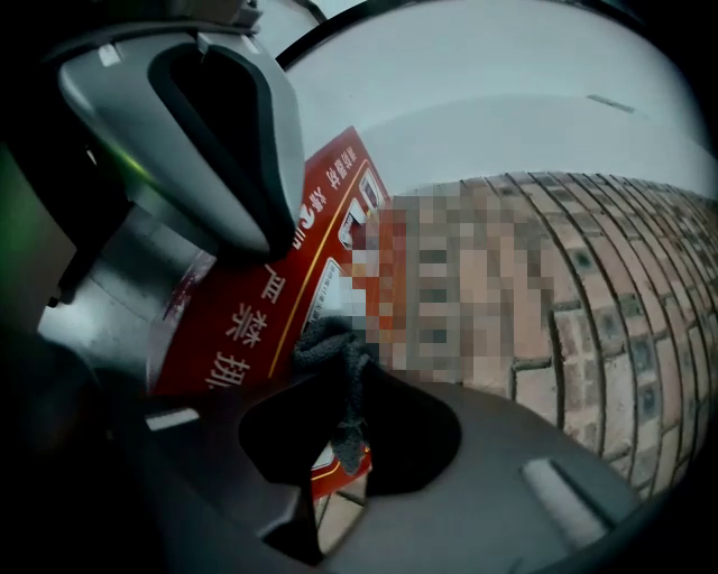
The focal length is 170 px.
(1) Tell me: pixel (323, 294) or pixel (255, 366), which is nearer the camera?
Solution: pixel (255, 366)
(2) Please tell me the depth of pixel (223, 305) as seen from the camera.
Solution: 5.7 centimeters
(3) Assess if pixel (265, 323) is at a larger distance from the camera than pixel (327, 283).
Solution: nope
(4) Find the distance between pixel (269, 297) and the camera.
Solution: 7.6 centimeters
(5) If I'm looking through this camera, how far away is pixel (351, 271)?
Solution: 14.4 centimeters
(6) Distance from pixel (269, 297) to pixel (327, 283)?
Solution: 4.5 centimeters
